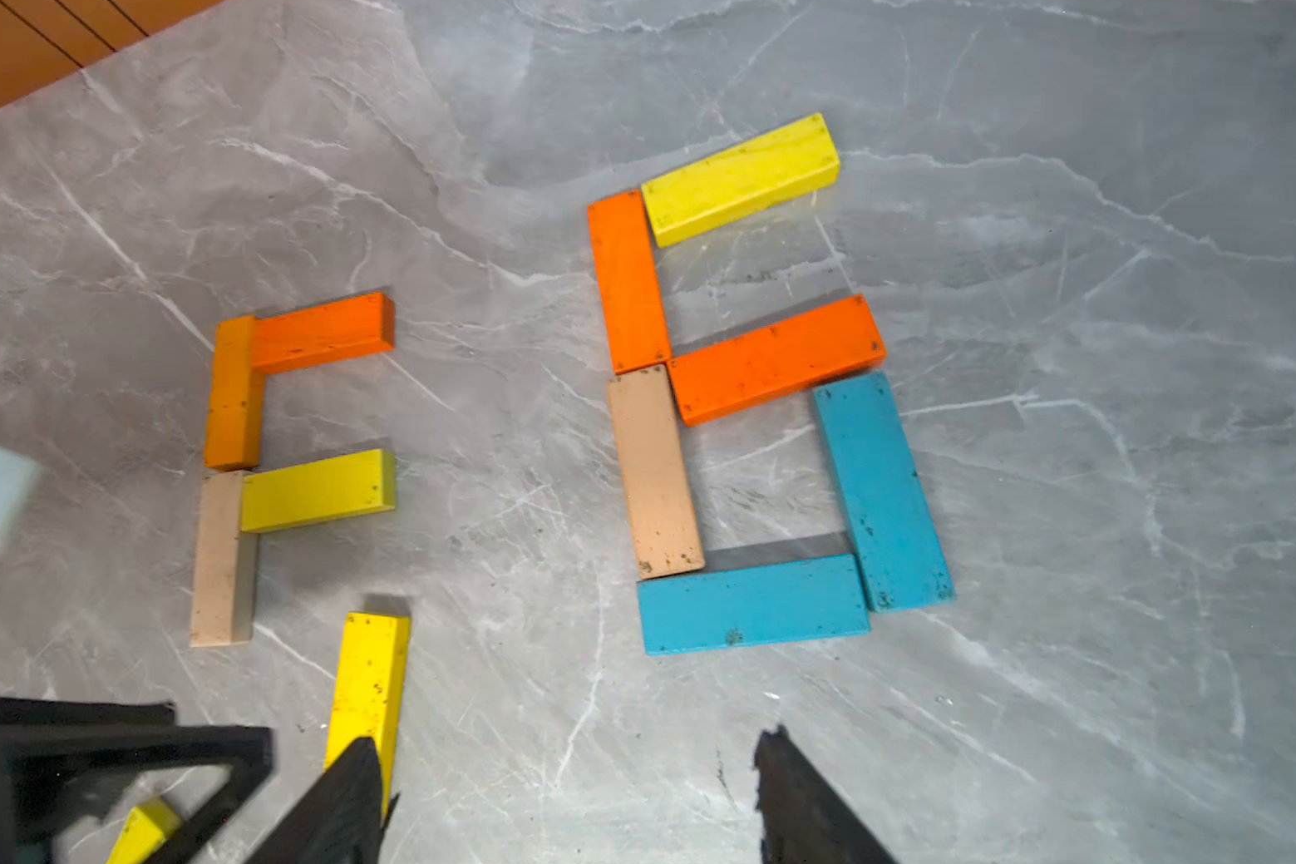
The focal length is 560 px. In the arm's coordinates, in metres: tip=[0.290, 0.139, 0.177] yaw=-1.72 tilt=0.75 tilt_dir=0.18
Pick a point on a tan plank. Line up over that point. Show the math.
Tan plank: pixel (667, 549)
Going straight down, the gripper lands at: (681, 662)
Error right in the image ≈ -0.003 m
Error up in the image ≈ 0.046 m
Image right, in the arm's axes = (cos(yaw), sin(yaw)) = (cos(-1.72), sin(-1.72)) = (-0.149, -0.989)
Image up, in the arm's axes = (-sin(yaw), cos(yaw)) = (0.989, -0.149)
Move = error right · image right + error up · image up = -0.003 · (-0.149, -0.989) + 0.046 · (0.989, -0.149) = (0.046, -0.004) m
Target = tip + move = (0.290, 0.139) + (0.046, -0.004) = (0.336, 0.135) m
Distance to move = √(0.046² + (-0.004)²) = 0.046 m
Lined up before the move (within 0.02 m)? 0.046 ≥ 0.02, so no
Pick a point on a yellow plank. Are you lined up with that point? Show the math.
Yellow plank: pixel (368, 687)
Going straight down, the gripper lands at: (681, 662)
Error right in the image ≈ -0.151 m
Error up in the image ≈ -0.016 m
Image right, in the arm's axes = (cos(yaw), sin(yaw)) = (cos(-1.72), sin(-1.72)) = (-0.149, -0.989)
Image up, in the arm's axes = (-sin(yaw), cos(yaw)) = (0.989, -0.149)
Move = error right · image right + error up · image up = -0.151 · (-0.149, -0.989) + (-0.016) · (0.989, -0.149) = (0.007, 0.152) m
Target = tip + move = (0.290, 0.139) + (0.007, 0.152) = (0.297, 0.291) m
Distance to move = √(0.007² + 0.152²) = 0.152 m
Lined up (within 0.02 m)? 0.152 ≥ 0.02, so no
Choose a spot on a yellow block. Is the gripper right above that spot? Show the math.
Yellow block: pixel (784, 164)
Going straight down, the gripper lands at: (681, 662)
Error right in the image ≈ 0.058 m
Error up in the image ≈ 0.217 m
Image right, in the arm's axes = (cos(yaw), sin(yaw)) = (cos(-1.72), sin(-1.72)) = (-0.149, -0.989)
Image up, in the arm's axes = (-sin(yaw), cos(yaw)) = (0.989, -0.149)
Move = error right · image right + error up · image up = 0.058 · (-0.149, -0.989) + 0.217 · (0.989, -0.149) = (0.206, -0.090) m
Target = tip + move = (0.290, 0.139) + (0.206, -0.090) = (0.496, 0.049) m
Distance to move = √(0.206² + (-0.090)²) = 0.225 m
Lined up (within 0.02 m)? 0.225 ≥ 0.02, so no
